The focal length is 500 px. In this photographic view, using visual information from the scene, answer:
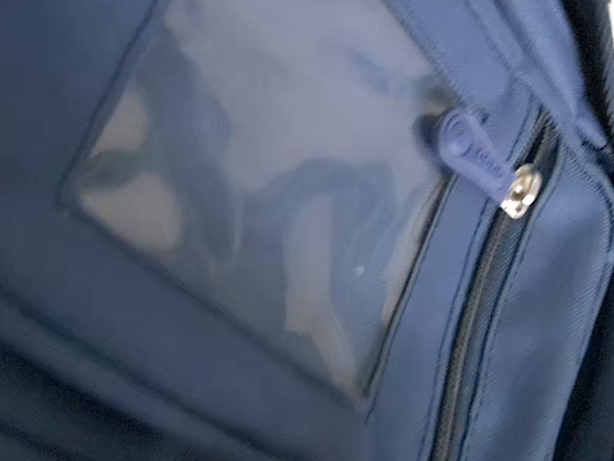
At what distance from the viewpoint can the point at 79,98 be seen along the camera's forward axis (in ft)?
0.254

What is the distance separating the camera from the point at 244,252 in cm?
10.6

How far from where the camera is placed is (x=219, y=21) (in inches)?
3.65

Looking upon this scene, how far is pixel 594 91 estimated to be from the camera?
17.1 centimetres

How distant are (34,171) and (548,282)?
0.151 metres

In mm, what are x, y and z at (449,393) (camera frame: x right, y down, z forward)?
(41, 45, 148)

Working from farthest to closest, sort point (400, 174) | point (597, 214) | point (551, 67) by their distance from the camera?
1. point (597, 214)
2. point (551, 67)
3. point (400, 174)

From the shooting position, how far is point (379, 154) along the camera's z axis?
122mm

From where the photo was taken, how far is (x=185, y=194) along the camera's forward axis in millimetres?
96

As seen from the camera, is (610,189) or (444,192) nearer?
(444,192)

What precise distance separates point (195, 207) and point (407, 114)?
0.058 metres

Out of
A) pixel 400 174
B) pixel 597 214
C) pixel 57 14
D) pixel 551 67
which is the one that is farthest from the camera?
pixel 597 214

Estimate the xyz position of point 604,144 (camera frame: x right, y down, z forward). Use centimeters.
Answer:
(10.1, -2.7, 17.7)

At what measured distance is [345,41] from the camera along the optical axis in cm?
11.0

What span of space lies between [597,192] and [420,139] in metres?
0.082

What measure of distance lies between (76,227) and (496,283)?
4.66 inches

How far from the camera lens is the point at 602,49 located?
164 millimetres

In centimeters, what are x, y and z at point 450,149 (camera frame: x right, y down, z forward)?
(3.7, -2.0, 13.2)

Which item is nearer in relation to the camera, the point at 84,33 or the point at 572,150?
the point at 84,33

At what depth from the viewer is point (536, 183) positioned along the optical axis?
15.7 cm

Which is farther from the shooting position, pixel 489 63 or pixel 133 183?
pixel 489 63

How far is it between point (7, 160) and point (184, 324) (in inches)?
1.66

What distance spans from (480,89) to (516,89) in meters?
0.017
